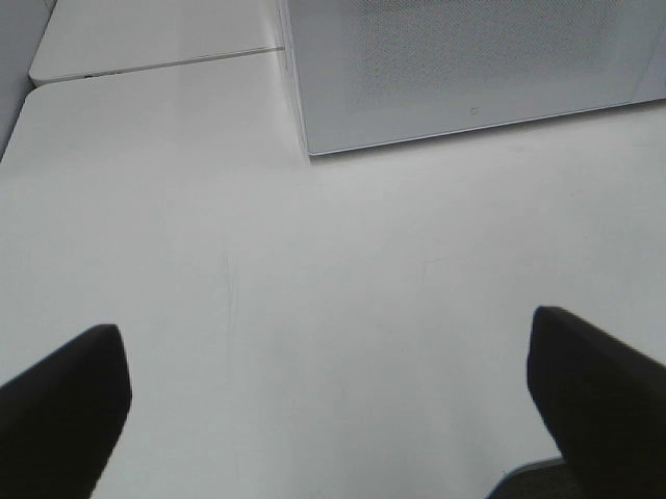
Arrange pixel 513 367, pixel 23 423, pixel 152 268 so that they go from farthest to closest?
1. pixel 152 268
2. pixel 513 367
3. pixel 23 423

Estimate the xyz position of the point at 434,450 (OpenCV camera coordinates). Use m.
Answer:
(0.070, 0.152, 0.352)

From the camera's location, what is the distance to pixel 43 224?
20.63 inches

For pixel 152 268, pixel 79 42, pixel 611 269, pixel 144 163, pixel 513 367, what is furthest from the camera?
pixel 79 42

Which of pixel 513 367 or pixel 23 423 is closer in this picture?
pixel 23 423

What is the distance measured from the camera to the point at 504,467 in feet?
1.12

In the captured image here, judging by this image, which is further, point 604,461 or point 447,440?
point 447,440

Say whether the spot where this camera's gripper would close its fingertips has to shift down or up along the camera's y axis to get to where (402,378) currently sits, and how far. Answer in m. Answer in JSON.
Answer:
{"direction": "down", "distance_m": 0.083}

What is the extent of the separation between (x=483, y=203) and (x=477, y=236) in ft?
0.14

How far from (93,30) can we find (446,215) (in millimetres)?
615

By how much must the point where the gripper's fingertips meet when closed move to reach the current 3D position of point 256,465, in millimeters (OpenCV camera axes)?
(-51, 132, 235)

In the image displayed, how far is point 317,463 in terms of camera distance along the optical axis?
353 millimetres

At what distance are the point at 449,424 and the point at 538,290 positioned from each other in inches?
5.48

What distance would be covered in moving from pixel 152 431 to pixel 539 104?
1.543ft

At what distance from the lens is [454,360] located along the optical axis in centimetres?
39.3

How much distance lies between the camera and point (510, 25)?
46.0 centimetres

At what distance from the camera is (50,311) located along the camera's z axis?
45.4 cm

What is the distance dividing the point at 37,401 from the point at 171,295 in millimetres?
379

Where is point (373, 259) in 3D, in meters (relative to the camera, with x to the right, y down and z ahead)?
(0.038, 0.029, 0.461)

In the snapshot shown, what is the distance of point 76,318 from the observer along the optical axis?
0.45 m

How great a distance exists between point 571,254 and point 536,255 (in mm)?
29

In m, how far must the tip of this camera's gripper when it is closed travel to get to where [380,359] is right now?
0.29

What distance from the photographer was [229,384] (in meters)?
0.40

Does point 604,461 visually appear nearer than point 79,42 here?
Yes

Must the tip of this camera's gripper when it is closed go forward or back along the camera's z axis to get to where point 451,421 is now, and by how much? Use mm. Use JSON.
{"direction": "forward", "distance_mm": 243}

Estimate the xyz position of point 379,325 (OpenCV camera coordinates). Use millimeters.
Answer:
(39, 81, 417)

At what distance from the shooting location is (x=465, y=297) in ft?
1.40
